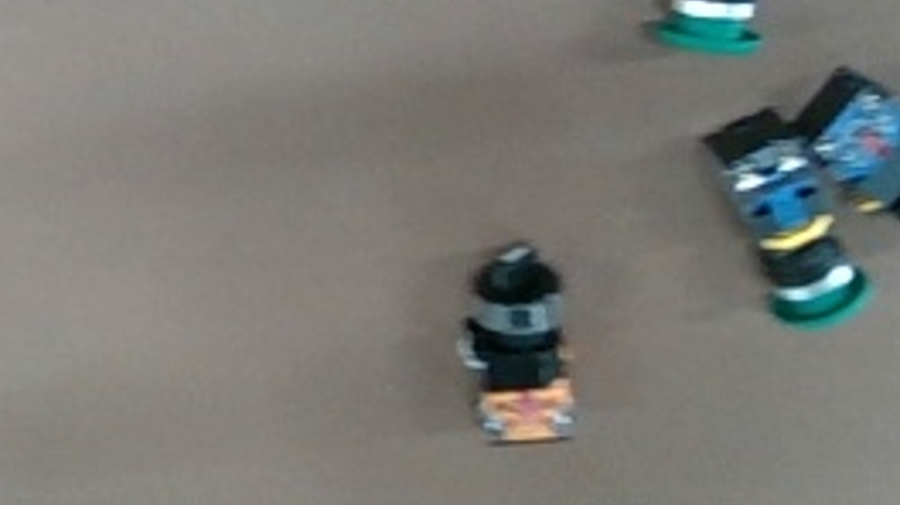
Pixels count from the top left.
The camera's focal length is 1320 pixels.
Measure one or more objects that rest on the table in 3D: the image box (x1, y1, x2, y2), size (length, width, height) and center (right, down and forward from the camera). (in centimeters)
small toy figure: [702, 109, 873, 331]; [8.2, 3.5, 3.5]; [12.5, -1.4, 52.2] cm
small toy figure: [457, 242, 576, 444]; [7.6, 4.0, 3.0]; [2.4, 3.5, 53.8] cm

